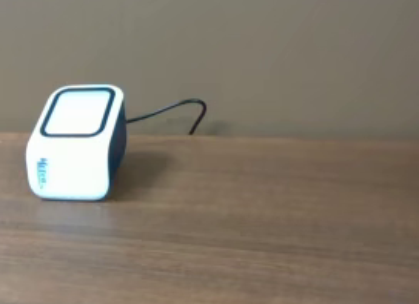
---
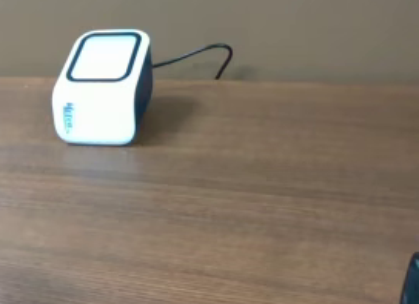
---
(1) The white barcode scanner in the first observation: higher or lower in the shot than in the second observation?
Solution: Lower.
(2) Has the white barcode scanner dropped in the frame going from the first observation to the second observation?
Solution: No.
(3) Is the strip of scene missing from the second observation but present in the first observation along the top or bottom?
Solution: Top.
